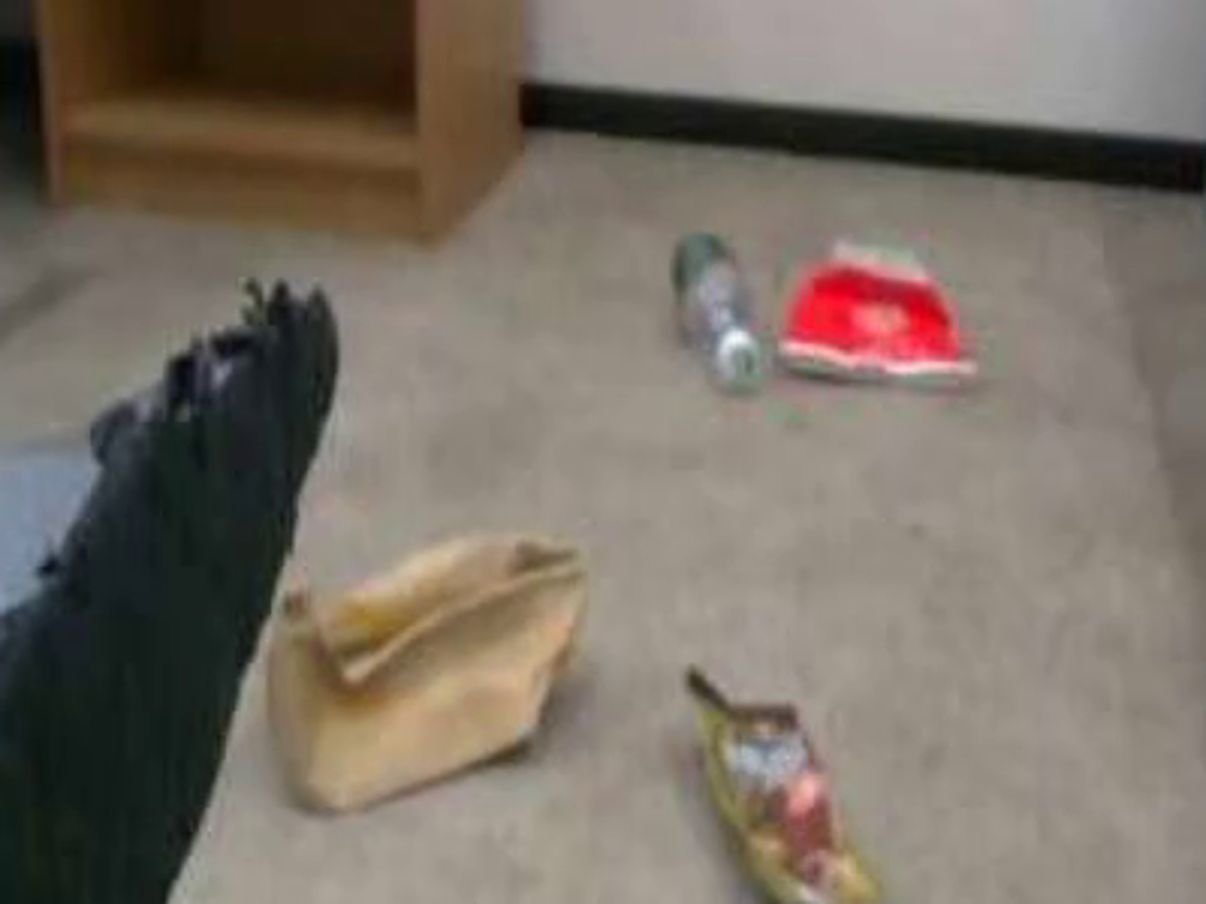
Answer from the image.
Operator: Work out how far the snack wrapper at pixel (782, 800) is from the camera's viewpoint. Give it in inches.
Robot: Approximately 29.5 in.
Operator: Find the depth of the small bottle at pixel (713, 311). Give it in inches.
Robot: That's 48.4 in.
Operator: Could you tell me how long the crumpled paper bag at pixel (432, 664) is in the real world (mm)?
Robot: I'd guess 167 mm.
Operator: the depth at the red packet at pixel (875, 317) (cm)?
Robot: I'd estimate 124.7 cm.
